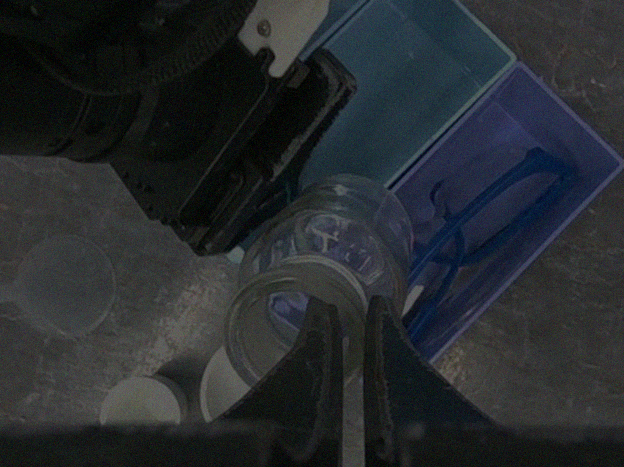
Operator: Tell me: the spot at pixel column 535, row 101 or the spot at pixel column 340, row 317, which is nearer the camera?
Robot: The spot at pixel column 340, row 317 sits closer.
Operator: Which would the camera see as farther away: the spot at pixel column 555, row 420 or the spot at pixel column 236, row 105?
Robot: The spot at pixel column 555, row 420 is further away.
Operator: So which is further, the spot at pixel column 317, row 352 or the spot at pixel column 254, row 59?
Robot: The spot at pixel column 254, row 59 is more distant.
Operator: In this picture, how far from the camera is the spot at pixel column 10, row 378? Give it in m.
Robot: Looks like 0.399 metres.
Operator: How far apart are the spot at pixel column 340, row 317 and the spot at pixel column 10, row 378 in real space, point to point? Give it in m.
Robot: Looks like 0.339 metres.
